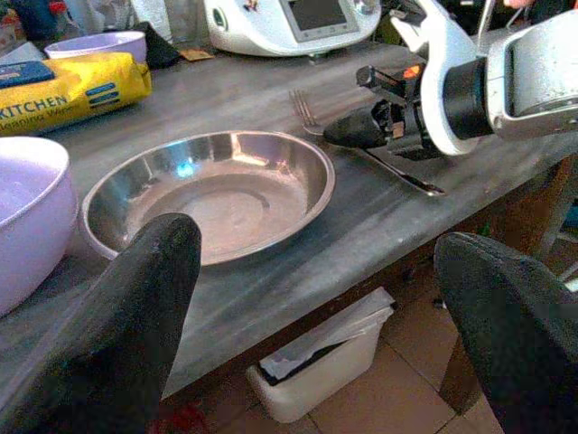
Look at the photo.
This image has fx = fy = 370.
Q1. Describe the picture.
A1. A robot arm's gripper reaches down to a fork on a grey countertop beside a shiny metal dish, with purple bowls, a yellow kitchen wipes pack and a white bin below.

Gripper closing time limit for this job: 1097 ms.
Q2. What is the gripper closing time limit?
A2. The gripper closing time limit is 1097 ms.

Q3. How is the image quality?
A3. Grainy, with some noise

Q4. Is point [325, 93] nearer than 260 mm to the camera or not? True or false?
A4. False

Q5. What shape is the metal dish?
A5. The metal dish is round and shallow with a raised rim.

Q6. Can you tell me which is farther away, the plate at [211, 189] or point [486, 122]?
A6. The plate at [211, 189]

